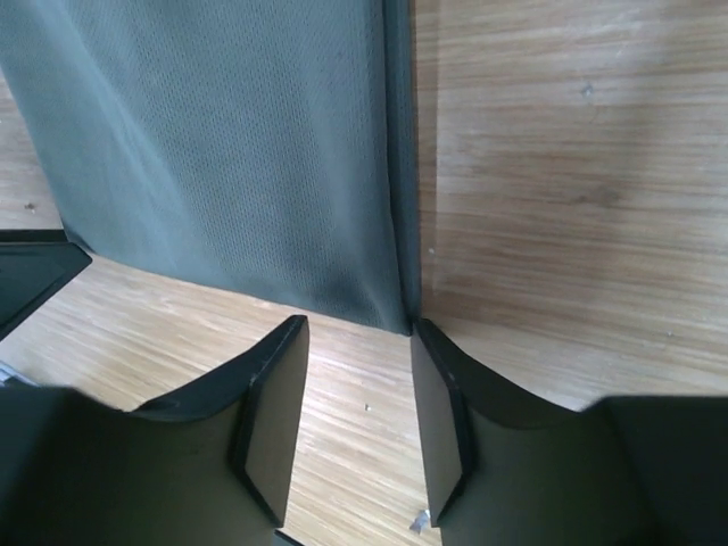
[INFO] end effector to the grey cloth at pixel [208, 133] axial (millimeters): 49
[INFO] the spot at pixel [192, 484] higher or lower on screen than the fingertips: lower
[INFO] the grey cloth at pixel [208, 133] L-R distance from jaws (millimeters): 50 to the left
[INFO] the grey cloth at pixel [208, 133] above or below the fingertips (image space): above
